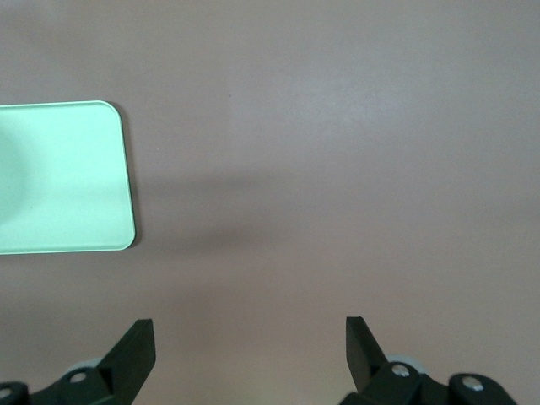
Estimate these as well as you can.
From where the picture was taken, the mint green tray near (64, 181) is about 58 cm away.
